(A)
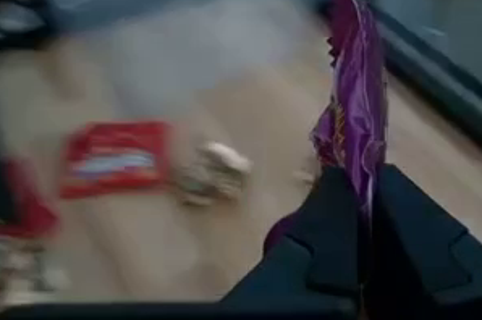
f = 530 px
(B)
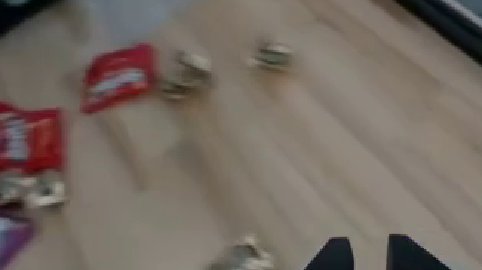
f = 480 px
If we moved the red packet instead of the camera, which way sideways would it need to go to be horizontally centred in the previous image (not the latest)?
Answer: Right.
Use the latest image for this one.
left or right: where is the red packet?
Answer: Left.
